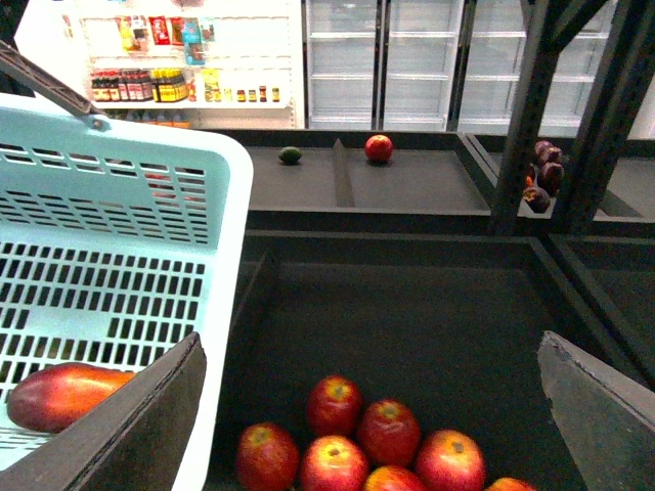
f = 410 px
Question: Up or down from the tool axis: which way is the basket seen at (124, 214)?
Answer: down

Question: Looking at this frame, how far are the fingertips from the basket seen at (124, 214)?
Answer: 0.397 metres

